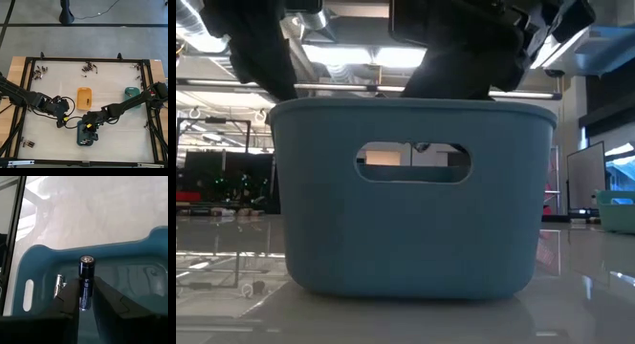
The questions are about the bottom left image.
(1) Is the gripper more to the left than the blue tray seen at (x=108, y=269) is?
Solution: Yes.
